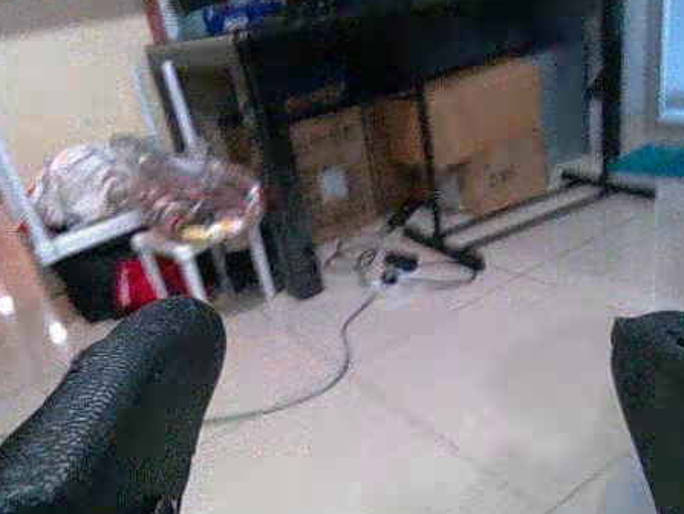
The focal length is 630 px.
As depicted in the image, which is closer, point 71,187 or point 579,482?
point 579,482

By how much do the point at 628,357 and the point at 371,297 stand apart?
152.1 cm

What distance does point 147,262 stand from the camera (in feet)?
5.434

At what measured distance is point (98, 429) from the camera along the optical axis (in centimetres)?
6.5

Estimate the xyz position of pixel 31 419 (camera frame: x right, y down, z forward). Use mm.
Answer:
(-34, 18, 69)

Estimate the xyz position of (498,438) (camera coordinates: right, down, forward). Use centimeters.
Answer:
(26.9, 31.2, 104.6)

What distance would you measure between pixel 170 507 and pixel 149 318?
28 mm

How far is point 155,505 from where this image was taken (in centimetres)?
7.1

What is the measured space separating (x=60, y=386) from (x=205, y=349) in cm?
2.1

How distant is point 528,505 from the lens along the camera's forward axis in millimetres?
910

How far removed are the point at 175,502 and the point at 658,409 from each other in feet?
0.212

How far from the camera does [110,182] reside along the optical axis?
174.6 centimetres

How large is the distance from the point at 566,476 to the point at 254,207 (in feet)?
3.101

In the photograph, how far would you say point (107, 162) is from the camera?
1757 millimetres

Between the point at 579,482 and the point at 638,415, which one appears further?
the point at 579,482

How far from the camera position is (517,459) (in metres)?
0.994

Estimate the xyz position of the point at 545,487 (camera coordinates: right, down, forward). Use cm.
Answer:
(31.6, 35.7, 93.5)

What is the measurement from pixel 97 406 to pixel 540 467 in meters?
1.019

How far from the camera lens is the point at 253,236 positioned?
1630 mm

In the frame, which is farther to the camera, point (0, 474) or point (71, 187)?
point (71, 187)

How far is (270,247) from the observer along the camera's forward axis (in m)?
1.707

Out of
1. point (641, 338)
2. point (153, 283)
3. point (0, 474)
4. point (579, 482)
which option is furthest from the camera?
point (153, 283)

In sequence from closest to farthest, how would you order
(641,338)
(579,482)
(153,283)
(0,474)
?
(0,474)
(641,338)
(579,482)
(153,283)
